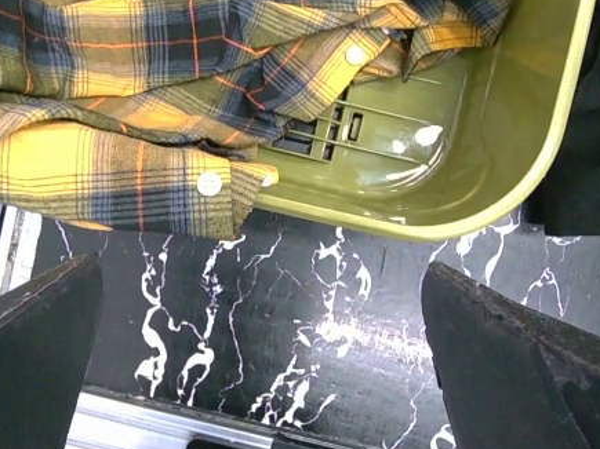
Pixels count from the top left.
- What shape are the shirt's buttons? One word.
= Round
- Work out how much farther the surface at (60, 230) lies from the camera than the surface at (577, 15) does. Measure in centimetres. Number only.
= 17.2
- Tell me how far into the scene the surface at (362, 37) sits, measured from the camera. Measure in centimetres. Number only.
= 38.2
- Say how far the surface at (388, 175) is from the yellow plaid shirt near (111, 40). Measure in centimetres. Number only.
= 23.2
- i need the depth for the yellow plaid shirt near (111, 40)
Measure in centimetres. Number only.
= 38.0
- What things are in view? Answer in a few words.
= Plaid shirt, green basket, black marbled surface, gripper fingers
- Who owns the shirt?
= The photo doesn't show who owns it.
